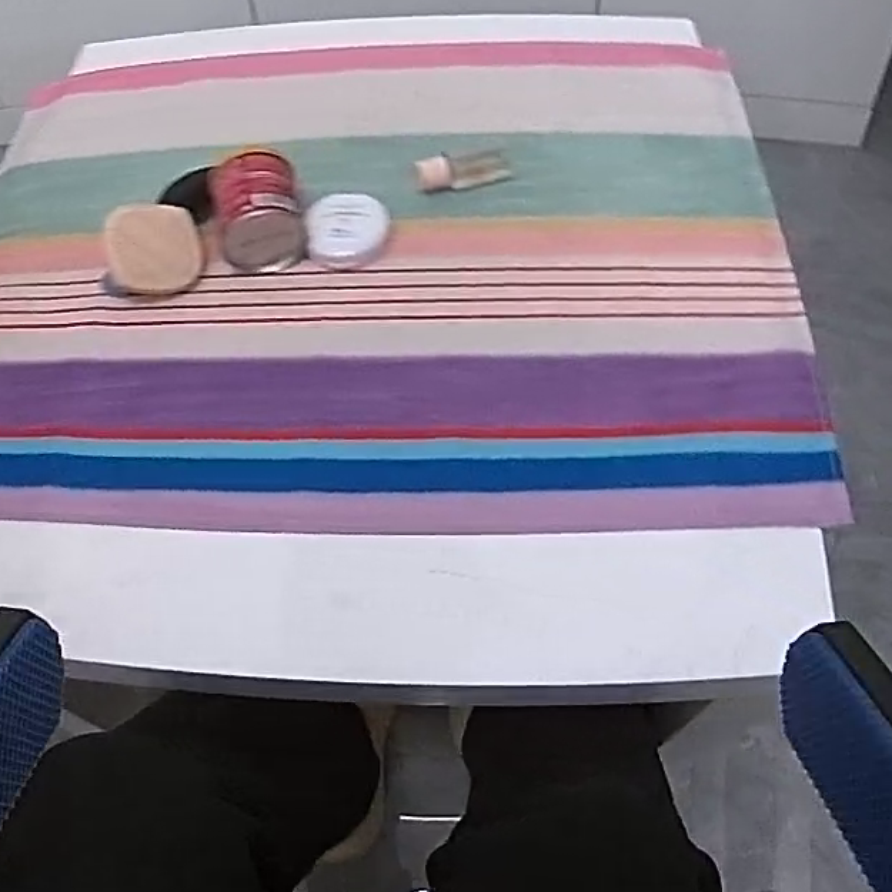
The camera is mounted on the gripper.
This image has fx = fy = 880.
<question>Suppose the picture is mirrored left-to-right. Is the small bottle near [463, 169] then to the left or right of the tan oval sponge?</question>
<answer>Left.</answer>
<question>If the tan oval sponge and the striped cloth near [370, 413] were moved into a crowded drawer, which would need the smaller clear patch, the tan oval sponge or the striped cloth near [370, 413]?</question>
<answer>The tan oval sponge.</answer>
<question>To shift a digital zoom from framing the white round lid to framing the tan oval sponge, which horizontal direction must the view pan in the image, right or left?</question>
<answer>Left.</answer>
